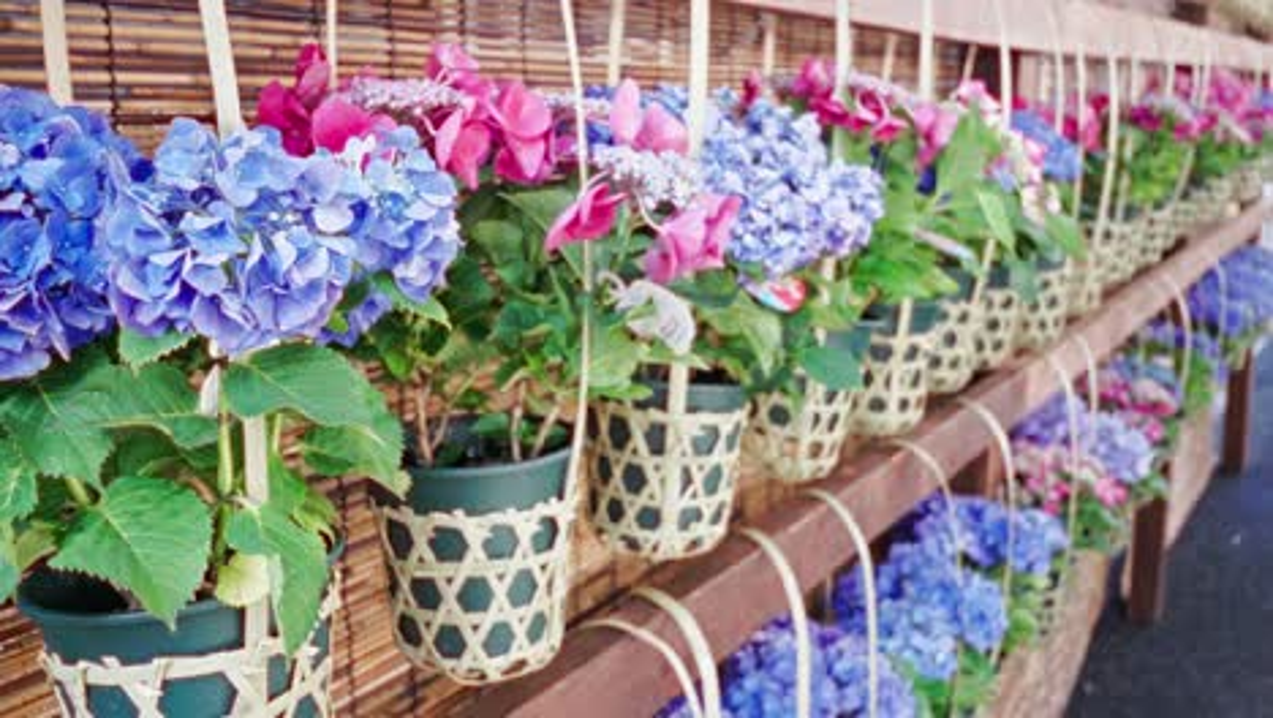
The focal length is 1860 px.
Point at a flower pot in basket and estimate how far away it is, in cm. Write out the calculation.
Pixel: (480, 567)
Endpoints: (461, 681), (496, 463)
Span in the image = sqrt((496 - 461)^2 + (681 - 463)^2) = 221 px
Real span ≈ 15.3 cm
Depth = focal length * real span / span in the image = 1860 * 15.3 / 221 = 128.8 cm
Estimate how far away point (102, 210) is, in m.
0.954
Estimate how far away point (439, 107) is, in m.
1.174
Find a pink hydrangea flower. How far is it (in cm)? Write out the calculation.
Pixel: (692, 237)
Endpoints: (651, 278), (735, 197)
Span in the image = sqrt((735 - 651)^2 + (278 - 197)^2) = 117 px
Real span ≈ 7.8 cm
Depth = focal length * real span / span in the image = 1860 * 7.8 / 117 = 124.0 cm
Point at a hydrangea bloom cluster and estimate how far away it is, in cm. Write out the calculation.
Pixel: (273, 232)
Endpoints: (112, 257), (452, 205)
Span in the image = sqrt((452 - 112)^2 + (257 - 205)^2) = 344 px
Real span ≈ 17.6 cm
Depth = focal length * real span / span in the image = 1860 * 17.6 / 344 = 95.2 cm
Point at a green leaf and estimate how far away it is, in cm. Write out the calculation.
Pixel: (142, 542)
Endpoints: (72, 526), (205, 556)
Span in the image = sqrt((205 - 72)^2 + (556 - 526)^2) = 136 px
Real span ≈ 7.2 cm
Depth = focal length * real span / span in the image = 1860 * 7.2 / 136 = 98.5 cm
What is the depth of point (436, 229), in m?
1.021
